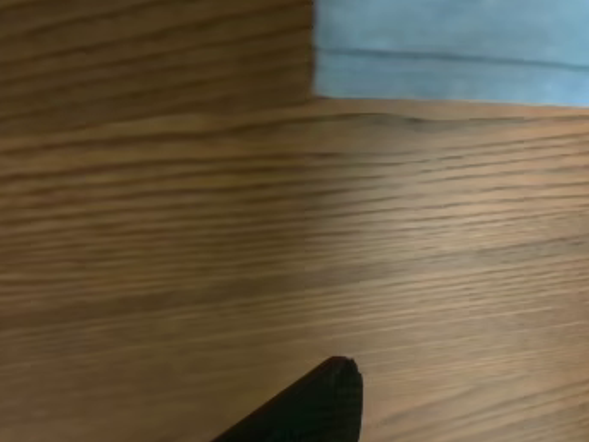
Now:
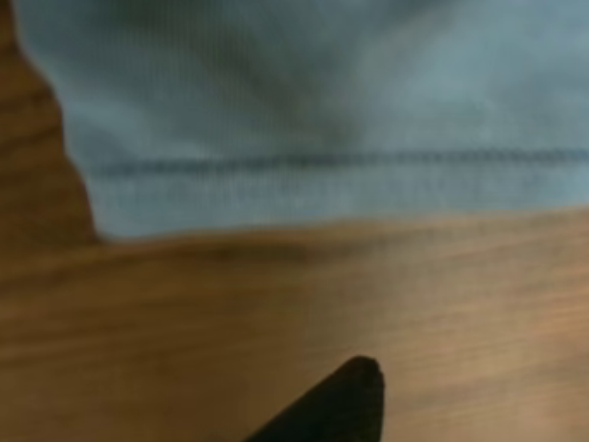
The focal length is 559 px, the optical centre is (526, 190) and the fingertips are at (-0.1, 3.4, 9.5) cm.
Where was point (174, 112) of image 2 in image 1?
[378, 18]
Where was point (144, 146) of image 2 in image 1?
[357, 38]
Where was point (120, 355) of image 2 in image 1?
[291, 192]
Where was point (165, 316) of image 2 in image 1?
[332, 162]
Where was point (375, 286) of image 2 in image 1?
[465, 156]
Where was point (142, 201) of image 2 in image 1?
[347, 74]
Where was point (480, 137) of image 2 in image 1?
[546, 53]
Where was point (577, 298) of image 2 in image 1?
out of view
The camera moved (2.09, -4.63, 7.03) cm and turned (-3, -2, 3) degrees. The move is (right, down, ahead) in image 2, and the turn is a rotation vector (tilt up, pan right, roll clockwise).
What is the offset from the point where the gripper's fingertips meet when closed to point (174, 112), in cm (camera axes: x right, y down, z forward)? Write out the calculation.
Same point in image 1: (378, 18)
Lens distortion: small
Corrected for the turn = (378, 18) rotated by (3, 2, -3) degrees = (387, -5)
Parallax in x = 387 - 174 = 213 px
Pixels from centre = 387 - 526 = -139 px
Depth = (focal length * move right - pixels from centre * move ahead) / parallax = (559 * 2.09 - (-139) * 7.03) / 213 = (1168.31 - (-977.17)) / 213 = 2145.48 / 213 = 10.1 cm
Right of the camera = (x - centre x) * depth / focal length = (174 - 526) * 10.1 / 559 = -6.4 cm
Down from the camera = (y - centre y) * depth / focal length = (112 - 190) * 10.1 / 559 = -1.4 cm
Offset = (right, down, depth) - fingertips = (-6.4, -1.4, 10.1) - (-0.1, 3.4, 9.5) = (-6.3, -4.8, 0.6) cm
Between the fingers? no
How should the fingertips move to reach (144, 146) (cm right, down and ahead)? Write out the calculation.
Same point in image 1: (357, 38)
Lens distortion: small
Corrected for the turn = (357, 38) rotated by (3, 2, -3) degrees = (367, 16)
Parallax in x = 367 - 144 = 223 px
Pixels from centre = 367 - 526 = -159 px
Depth = (focal length * move right - pixels from centre * move ahead) / parallax = (559 * 2.09 - (-159) * 7.03) / 223 = (1168.31 - (-1117.77)) / 223 = 2286.08 / 223 = 10.3 cm
Right of the camera = (x - centre x) * depth / focal length = (144 - 526) * 10.3 / 559 = -7.0 cm
Down from the camera = (y - centre y) * depth / focal length = (146 - 190) * 10.3 / 559 = -0.8 cm
Offset = (right, down, depth) - fingertips = (-7.0, -0.8, 10.3) - (-0.1, 3.4, 9.5) = (-6.9, -4.2, 0.8) cm
Between the fingers? no
